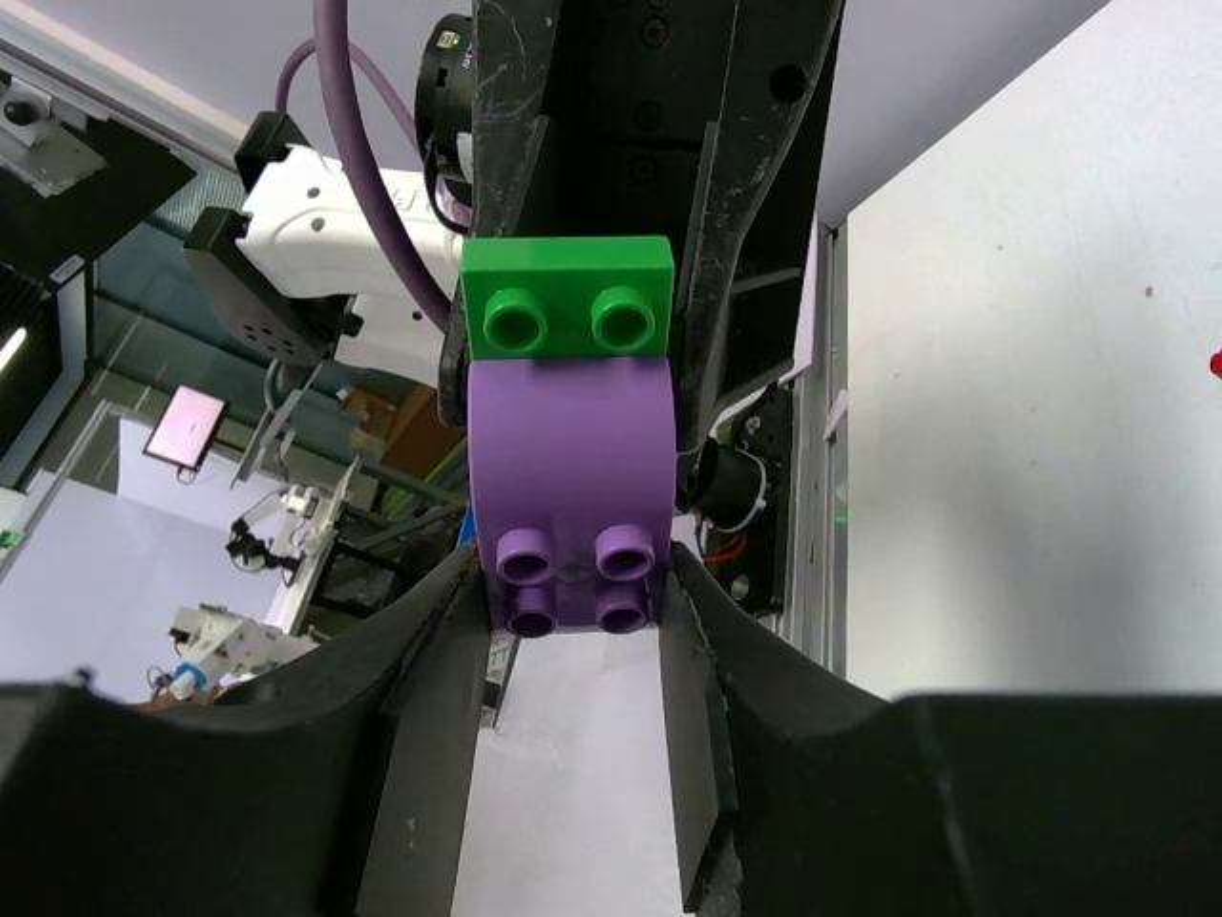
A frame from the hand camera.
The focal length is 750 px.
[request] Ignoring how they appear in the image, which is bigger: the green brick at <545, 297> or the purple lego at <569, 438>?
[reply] the purple lego
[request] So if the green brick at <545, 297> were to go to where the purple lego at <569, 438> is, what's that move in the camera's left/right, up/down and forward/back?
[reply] right: 0.3 centimetres, down: 2.1 centimetres, forward: 0.3 centimetres
